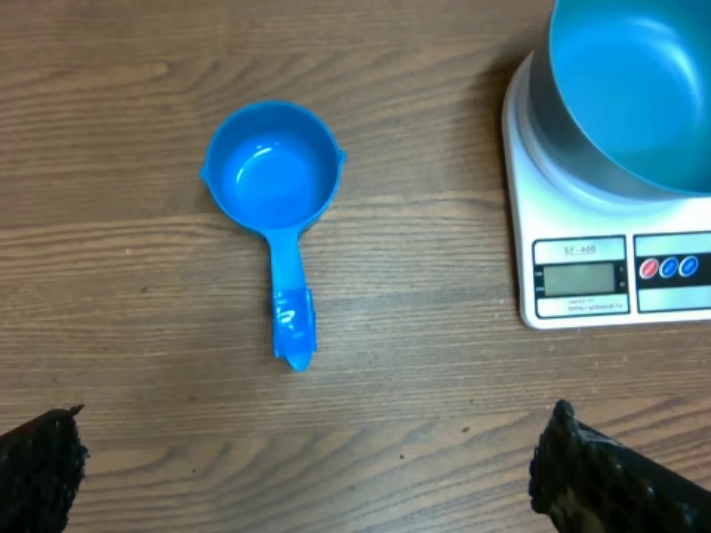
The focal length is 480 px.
What's the camera's distance to the point at x=196, y=89? Report lengths in meters.
Answer:
0.356
Between the point at x=196, y=89 and the point at x=523, y=85, what's the distance? Report lengths in meters.
Answer:
0.239
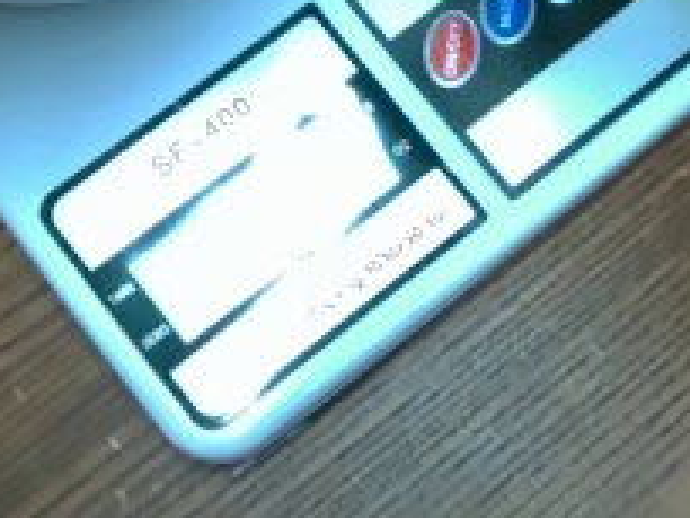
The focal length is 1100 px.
What's the camera's distance to the point at x=546, y=248? Report lengths in meters.
Answer:
0.224
Between the point at x=228, y=424 and the point at x=674, y=424, what's the distance? Report lengths in meters.
Answer:
0.087
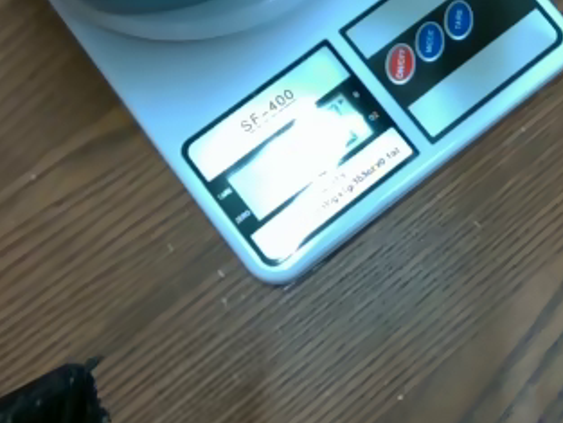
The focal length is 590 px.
What's the camera's distance to the point at x=504, y=287? Report lengths in meters.
Answer:
0.204
Between the point at x=504, y=287 and the point at x=159, y=321, what's the distance? Report lengths in meters.
Answer:
0.128
